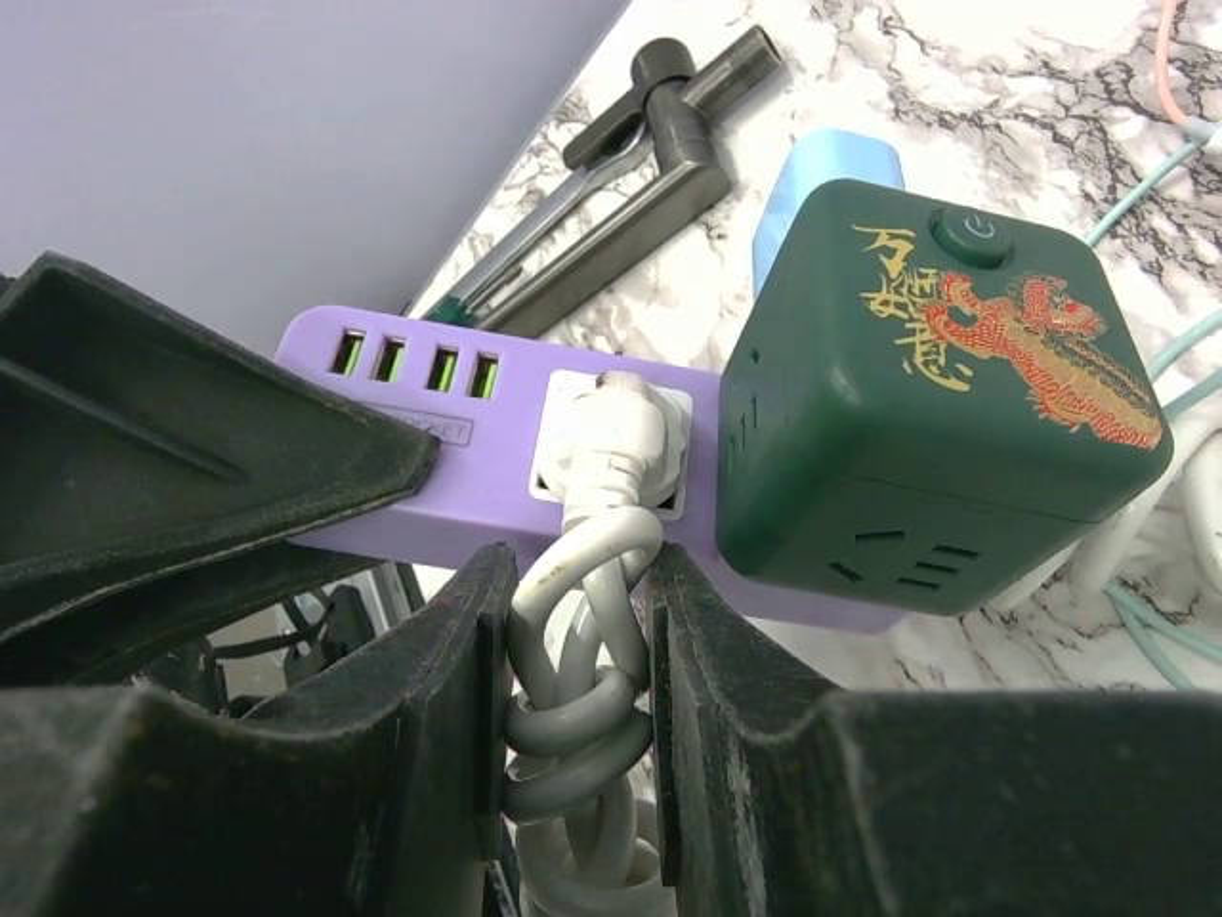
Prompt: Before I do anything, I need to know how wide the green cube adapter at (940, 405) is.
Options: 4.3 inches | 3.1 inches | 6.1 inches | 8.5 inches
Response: 3.1 inches

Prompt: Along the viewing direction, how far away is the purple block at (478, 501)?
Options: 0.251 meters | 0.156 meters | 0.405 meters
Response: 0.156 meters

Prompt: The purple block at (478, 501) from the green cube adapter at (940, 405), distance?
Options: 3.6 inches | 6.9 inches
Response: 3.6 inches

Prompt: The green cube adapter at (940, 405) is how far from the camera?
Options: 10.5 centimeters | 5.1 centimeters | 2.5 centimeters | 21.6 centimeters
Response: 10.5 centimeters

